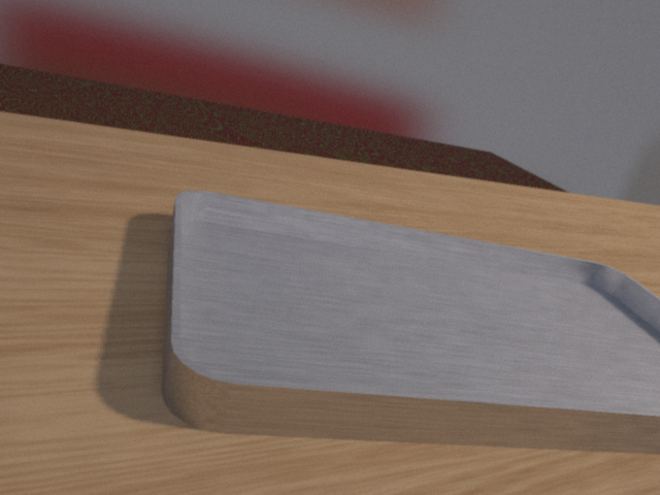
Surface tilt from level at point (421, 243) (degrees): 90 degrees
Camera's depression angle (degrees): 22 degrees
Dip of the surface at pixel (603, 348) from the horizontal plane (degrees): 0 degrees
